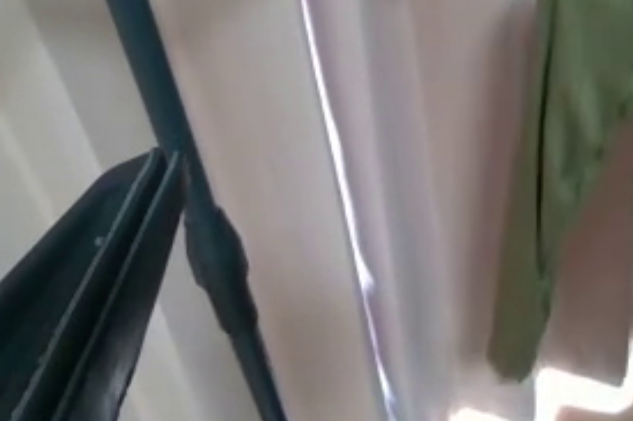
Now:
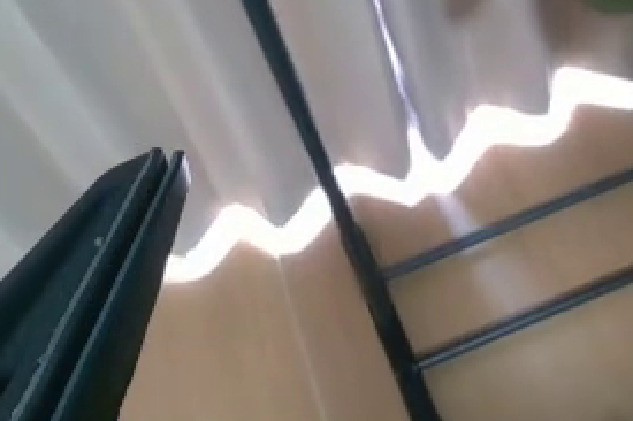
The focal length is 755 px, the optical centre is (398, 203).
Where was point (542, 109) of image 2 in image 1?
[527, 416]
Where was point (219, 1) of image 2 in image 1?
[214, 343]
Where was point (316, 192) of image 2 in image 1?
out of view
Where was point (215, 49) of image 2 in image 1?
[203, 388]
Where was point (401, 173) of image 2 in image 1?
out of view
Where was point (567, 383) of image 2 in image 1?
out of view
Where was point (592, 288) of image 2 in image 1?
out of view
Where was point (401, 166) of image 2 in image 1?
out of view
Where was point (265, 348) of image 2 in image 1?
out of view
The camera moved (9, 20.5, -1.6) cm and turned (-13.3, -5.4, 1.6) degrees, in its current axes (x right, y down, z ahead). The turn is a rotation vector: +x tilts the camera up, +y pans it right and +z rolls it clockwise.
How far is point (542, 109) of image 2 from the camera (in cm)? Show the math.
In image 1: (527, 416)
Lens distortion: small
Without the rotation = (527, 416) rotated by (13.3, 5.4, -1.6) degrees = (599, 233)
Parallax in y = 233 - 109 = 124 px
Pixels from centre = 233 - 203 = 30 px
Depth = (focal length * move down - pixels from centre * move ahead) / parallax = (755 * 20.5 - 30 * (-1.6)) / 124 = (15477.5 - (-48)) / 124 = 15525.5 / 124 = 125.2 cm
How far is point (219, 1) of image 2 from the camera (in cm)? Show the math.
In image 1: (214, 343)
Lens distortion: small
Without the rotation = (214, 343) rotated by (13.3, 5.4, -1.6) degrees = (292, 169)
Parallax in y = 169 - 1 = 168 px
Pixels from centre = 169 - 203 = -34 px
Depth = (focal length * move down - pixels from centre * move ahead) / parallax = (755 * 20.5 - (-34) * (-1.6)) / 168 = (15477.5 - 54.4) / 168 = 15423.1 / 168 = 91.8 cm
